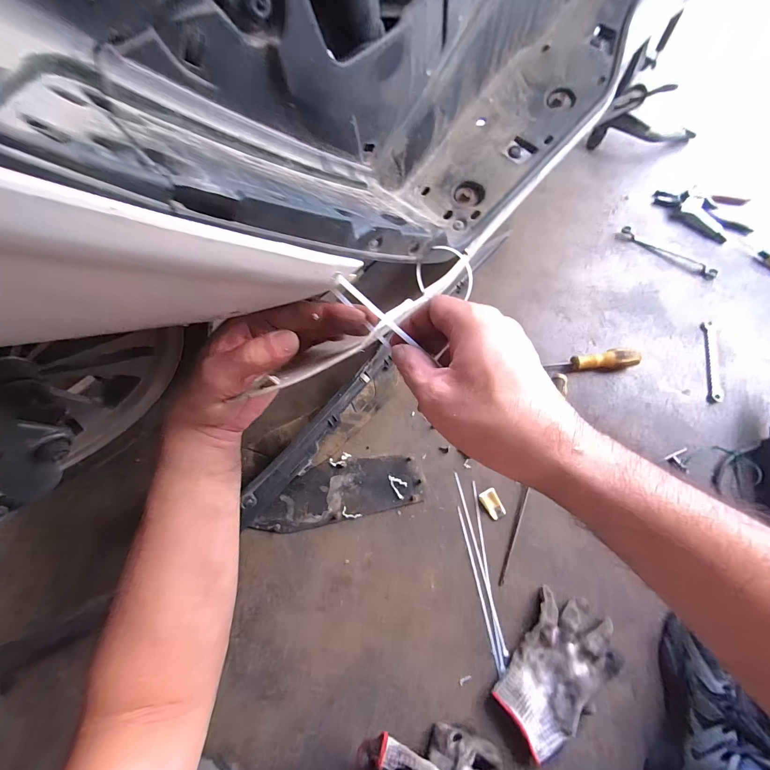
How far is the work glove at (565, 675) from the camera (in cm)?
45.2
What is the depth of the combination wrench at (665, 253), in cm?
69.0
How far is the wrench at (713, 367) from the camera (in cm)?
61.3
